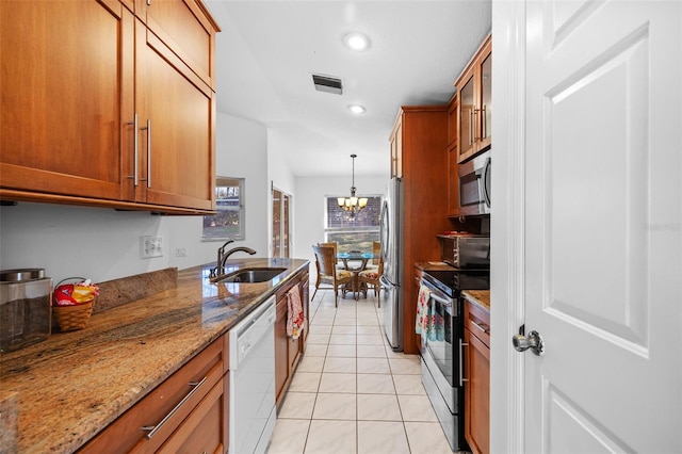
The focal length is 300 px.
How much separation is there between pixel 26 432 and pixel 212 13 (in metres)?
2.44

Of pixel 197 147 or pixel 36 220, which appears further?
pixel 197 147

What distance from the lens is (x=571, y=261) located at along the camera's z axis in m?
0.76

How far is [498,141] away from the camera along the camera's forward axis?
1.12 m

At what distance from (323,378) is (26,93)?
2.40 metres

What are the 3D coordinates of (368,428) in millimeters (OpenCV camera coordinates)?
(167, 1241, 1835)

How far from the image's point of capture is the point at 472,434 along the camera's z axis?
1.50 meters

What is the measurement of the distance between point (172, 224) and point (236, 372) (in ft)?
9.21

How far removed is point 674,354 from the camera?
1.72ft

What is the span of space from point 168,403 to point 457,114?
2.55 m

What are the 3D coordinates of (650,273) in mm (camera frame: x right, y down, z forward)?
(593, 89, 572)

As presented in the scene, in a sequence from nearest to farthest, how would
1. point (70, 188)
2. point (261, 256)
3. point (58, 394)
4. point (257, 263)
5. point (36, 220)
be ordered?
point (58, 394) < point (70, 188) < point (36, 220) < point (257, 263) < point (261, 256)

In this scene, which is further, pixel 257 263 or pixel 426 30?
pixel 257 263

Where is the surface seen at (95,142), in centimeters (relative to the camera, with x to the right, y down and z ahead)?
(-74, -25, 90)

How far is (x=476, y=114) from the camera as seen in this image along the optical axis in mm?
2027

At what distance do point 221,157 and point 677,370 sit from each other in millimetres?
4117

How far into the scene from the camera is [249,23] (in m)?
2.15

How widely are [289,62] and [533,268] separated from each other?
2.51 metres

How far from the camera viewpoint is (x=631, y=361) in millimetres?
596

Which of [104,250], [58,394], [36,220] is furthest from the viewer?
[104,250]

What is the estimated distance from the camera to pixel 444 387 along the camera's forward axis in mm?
1750

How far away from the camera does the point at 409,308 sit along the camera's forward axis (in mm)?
2885

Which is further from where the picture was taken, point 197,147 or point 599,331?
point 197,147
